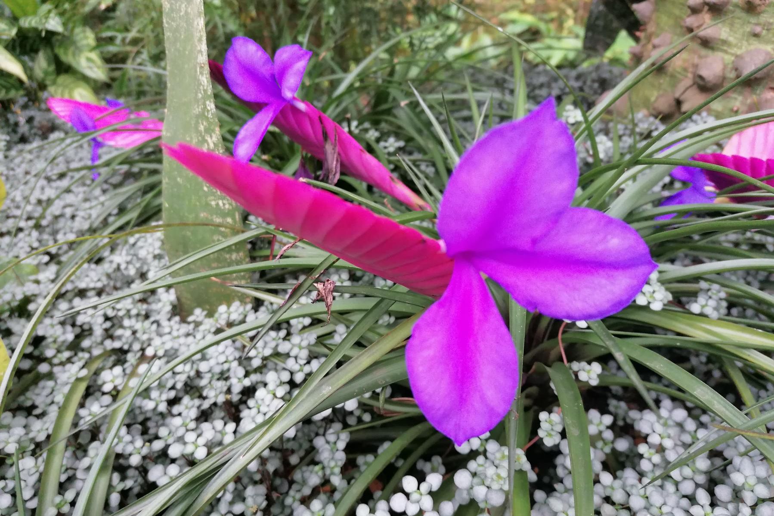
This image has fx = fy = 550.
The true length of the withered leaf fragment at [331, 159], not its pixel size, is 0.02 m.
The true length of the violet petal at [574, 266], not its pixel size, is 0.04 m.
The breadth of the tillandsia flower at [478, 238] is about 0.07 m.
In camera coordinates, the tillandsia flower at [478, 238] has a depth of 0.13 m.
